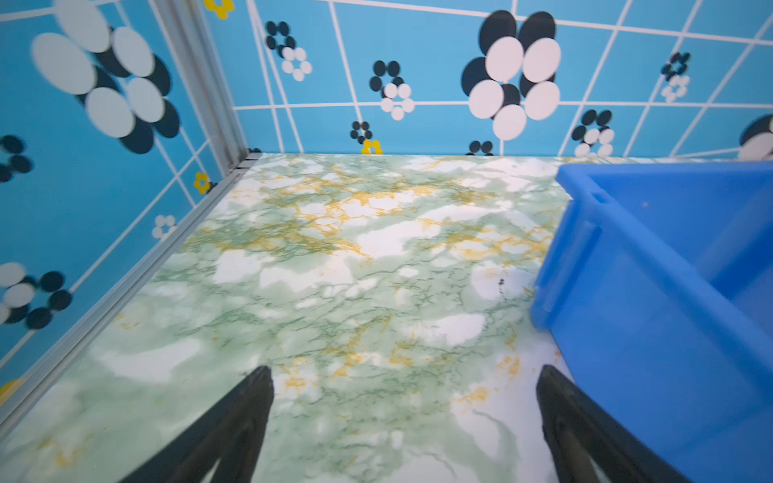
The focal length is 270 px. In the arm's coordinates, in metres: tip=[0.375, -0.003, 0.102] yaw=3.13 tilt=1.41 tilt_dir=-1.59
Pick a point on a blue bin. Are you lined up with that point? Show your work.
Blue bin: pixel (653, 300)
Where the gripper would land if it went straight down: (397, 470)
Error right in the picture ~ 0.111 m
Error up in the picture ~ 0.030 m
Picture right, in the arm's axes = (cos(yaw), sin(yaw)) = (cos(3.13), sin(3.13)) = (-1.000, 0.012)
Picture up, in the arm's axes = (-sin(yaw), cos(yaw)) = (-0.012, -1.000)
Move = error right * picture right + error up * picture up = 0.111 * (-1.000, 0.012) + 0.030 * (-0.012, -1.000) = (-0.111, -0.029) m
New position = tip + move = (0.375, -0.003) + (-0.111, -0.029) = (0.264, -0.032) m
Distance to move = sqrt((-0.111)**2 + (-0.029)**2) = 0.115 m
Lined up (within 0.02 m)? 0.115 >= 0.02, so no
